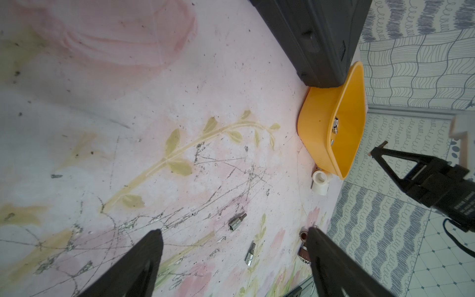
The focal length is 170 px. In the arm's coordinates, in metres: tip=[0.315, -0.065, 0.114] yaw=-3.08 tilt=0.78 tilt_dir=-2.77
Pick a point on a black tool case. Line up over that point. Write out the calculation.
Black tool case: at (315, 28)
Going straight down, the gripper lands at: (166, 181)
Gap right in the image: about 0.150 m
Gap up in the image: about 0.141 m
Image right, in the arm's axes = (cos(yaw), sin(yaw)) = (cos(-3.08), sin(-3.08)) = (-0.998, -0.062)
Image up, in the arm's axes = (-sin(yaw), cos(yaw)) = (0.062, -0.998)
Move = gap right * image right + gap up * image up = 0.150 * (-0.998, -0.062) + 0.141 * (0.062, -0.998) = (-0.141, -0.150) m
New position = tip + move = (0.315, -0.065) + (-0.141, -0.150) = (0.174, -0.215) m
Distance to move = sqrt((-0.141)^2 + (-0.150)^2) = 0.206 m
Lined up already (within 0.02 m)? 0.206 >= 0.02, so no
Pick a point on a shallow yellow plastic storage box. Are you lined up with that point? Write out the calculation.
Shallow yellow plastic storage box: at (339, 102)
Going straight down, the gripper lands at: (166, 181)
Gap right in the image: about 0.244 m
Gap up in the image: about 0.067 m
Image right, in the arm's axes = (cos(yaw), sin(yaw)) = (cos(-3.08), sin(-3.08)) = (-0.998, -0.062)
Image up, in the arm's axes = (-sin(yaw), cos(yaw)) = (0.062, -0.998)
Move = gap right * image right + gap up * image up = 0.244 * (-0.998, -0.062) + 0.067 * (0.062, -0.998) = (-0.239, -0.082) m
New position = tip + move = (0.315, -0.065) + (-0.239, -0.082) = (0.076, -0.147) m
Distance to move = sqrt((-0.239)^2 + (-0.082)^2) = 0.253 m
Lined up (within 0.02 m)? 0.253 >= 0.02, so no
